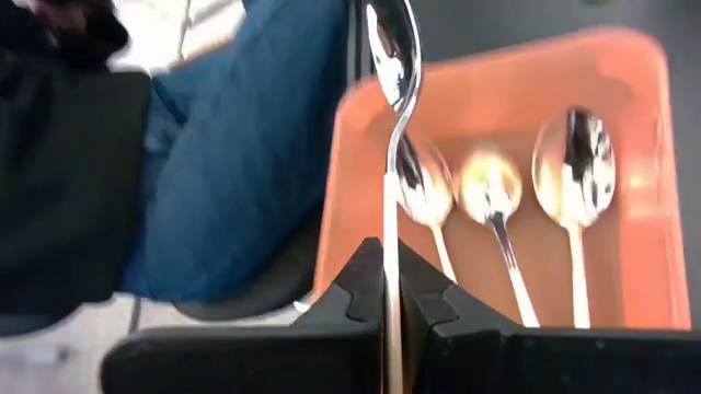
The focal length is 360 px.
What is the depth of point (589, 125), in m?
0.156
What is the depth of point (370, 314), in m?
0.060
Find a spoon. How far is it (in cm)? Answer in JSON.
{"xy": [573, 167], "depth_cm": 16.0}
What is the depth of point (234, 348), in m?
0.035
